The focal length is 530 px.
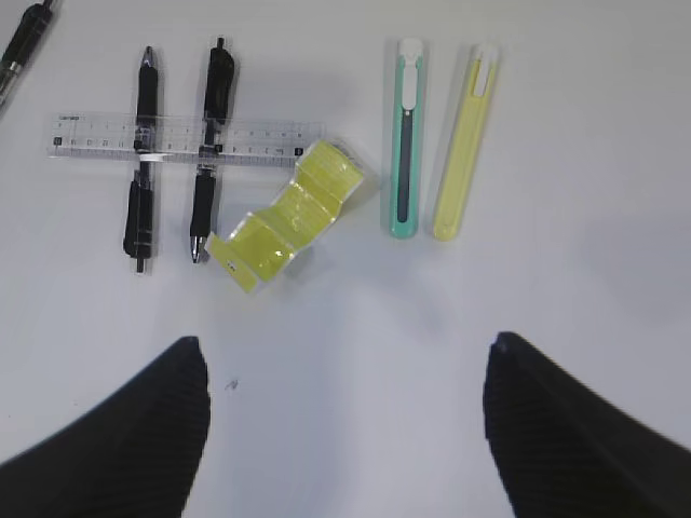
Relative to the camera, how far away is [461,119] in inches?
13.02

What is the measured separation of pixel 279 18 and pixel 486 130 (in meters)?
0.155

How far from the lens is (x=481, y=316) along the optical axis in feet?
1.043

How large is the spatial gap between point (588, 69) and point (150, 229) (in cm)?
29.3

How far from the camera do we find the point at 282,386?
1.033ft

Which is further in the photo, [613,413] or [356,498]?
[356,498]

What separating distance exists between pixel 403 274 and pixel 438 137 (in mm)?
90

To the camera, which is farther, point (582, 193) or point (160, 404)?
point (582, 193)

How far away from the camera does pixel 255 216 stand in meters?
0.312

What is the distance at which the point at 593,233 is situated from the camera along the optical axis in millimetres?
323

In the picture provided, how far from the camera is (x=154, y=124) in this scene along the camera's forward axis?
1.104 feet

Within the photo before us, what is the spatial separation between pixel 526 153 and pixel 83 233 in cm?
28.1

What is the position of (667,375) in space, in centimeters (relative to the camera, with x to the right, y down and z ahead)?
(18.5, 7.9, 30.9)

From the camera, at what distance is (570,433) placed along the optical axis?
0.080 m

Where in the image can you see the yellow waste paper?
[286,216]

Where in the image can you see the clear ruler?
(174,139)

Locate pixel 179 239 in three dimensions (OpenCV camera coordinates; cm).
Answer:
(-10.4, 0.0, 33.1)

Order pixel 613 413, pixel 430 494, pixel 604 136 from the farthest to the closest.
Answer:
pixel 604 136 → pixel 430 494 → pixel 613 413

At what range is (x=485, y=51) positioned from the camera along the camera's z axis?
33.6 centimetres
